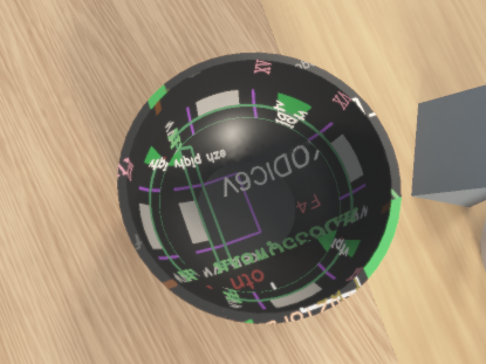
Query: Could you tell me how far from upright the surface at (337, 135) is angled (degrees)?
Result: 21
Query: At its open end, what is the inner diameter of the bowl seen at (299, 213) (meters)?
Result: 0.13
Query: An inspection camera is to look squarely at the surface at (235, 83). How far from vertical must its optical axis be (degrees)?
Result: 79
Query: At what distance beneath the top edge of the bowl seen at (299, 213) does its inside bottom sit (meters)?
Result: 0.06
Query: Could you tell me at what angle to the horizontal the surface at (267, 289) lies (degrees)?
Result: 50
